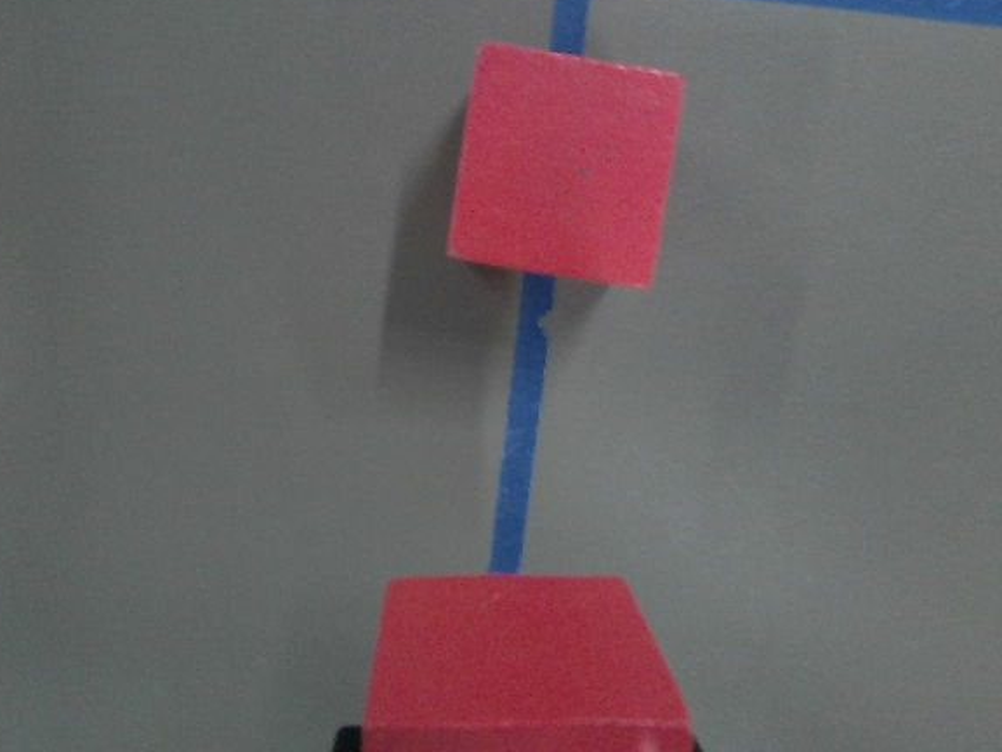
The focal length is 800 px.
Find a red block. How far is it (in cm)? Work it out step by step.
Position in the image: (494, 664)
Edges: (375, 663), (665, 663)
Span in the image = 665 - 375 = 290 px
Physical span ≈ 5.0 cm
Depth = focal length * physical span / span in the image = 800 * 5.0 / 290 = 13.8 cm
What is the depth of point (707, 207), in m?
0.238
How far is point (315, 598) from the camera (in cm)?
25.6
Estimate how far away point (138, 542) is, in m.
0.256
